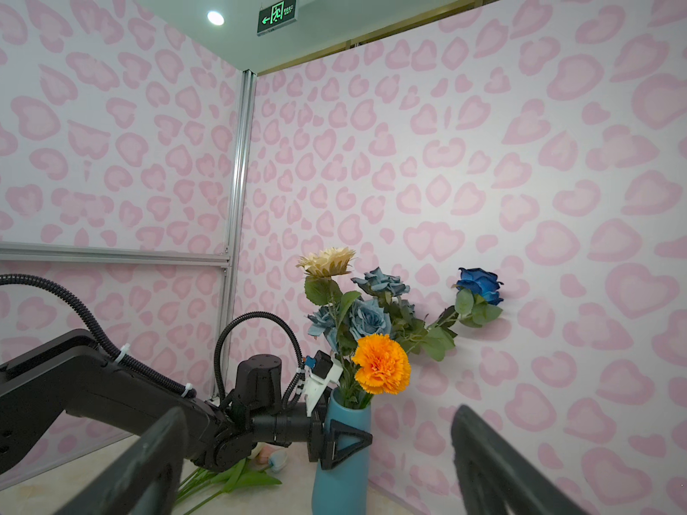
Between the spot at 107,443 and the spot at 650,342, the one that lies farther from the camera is the spot at 107,443.
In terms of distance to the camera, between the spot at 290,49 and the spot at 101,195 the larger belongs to the spot at 290,49.
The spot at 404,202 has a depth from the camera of 0.655 m.
